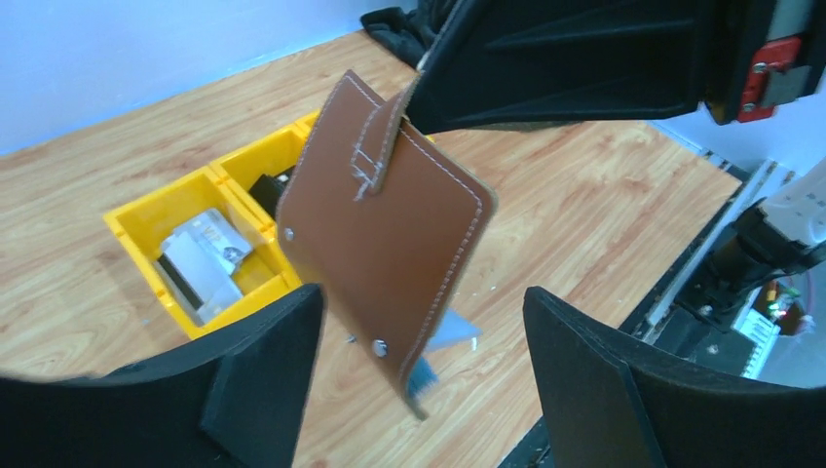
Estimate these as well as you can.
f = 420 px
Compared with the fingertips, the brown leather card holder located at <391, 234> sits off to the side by one centimetre to the left.
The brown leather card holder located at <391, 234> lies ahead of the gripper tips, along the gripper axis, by one centimetre.
